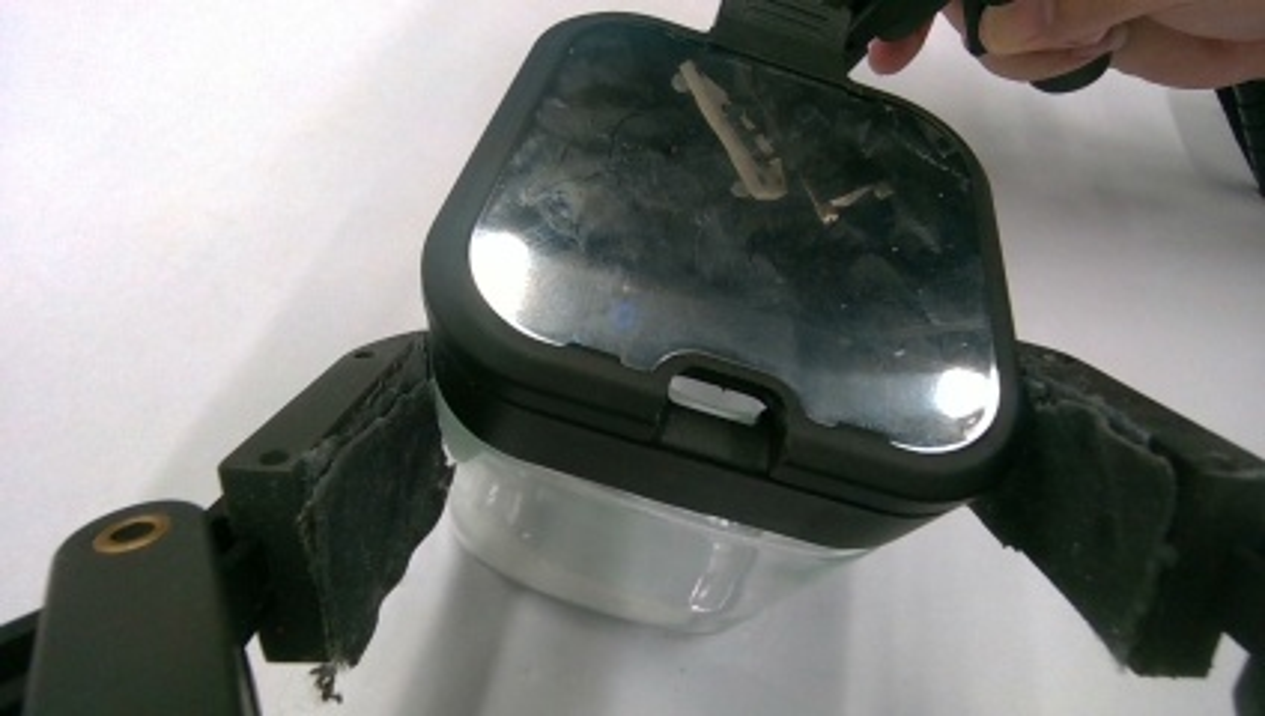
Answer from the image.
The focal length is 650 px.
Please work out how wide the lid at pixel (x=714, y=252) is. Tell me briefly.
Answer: Maybe 7.2cm.
